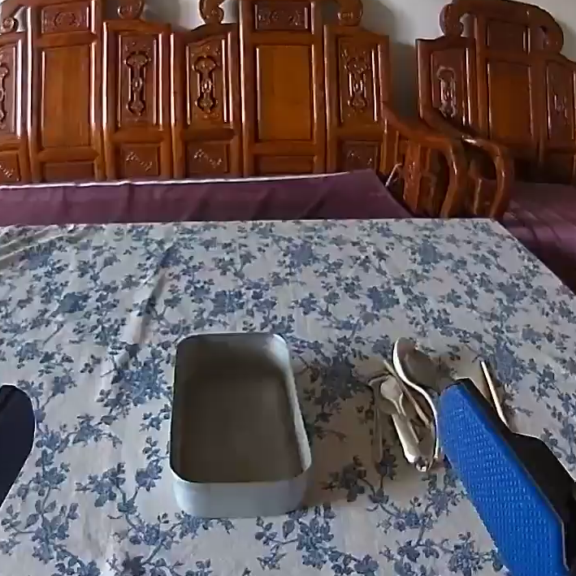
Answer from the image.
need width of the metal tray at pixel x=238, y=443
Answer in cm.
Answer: 13.5cm.
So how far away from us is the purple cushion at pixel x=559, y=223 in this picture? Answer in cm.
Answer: 115.0cm.
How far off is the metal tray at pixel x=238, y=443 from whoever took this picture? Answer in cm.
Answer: 47.2cm.
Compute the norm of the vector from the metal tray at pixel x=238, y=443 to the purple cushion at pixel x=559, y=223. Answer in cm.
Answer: 113.6cm.
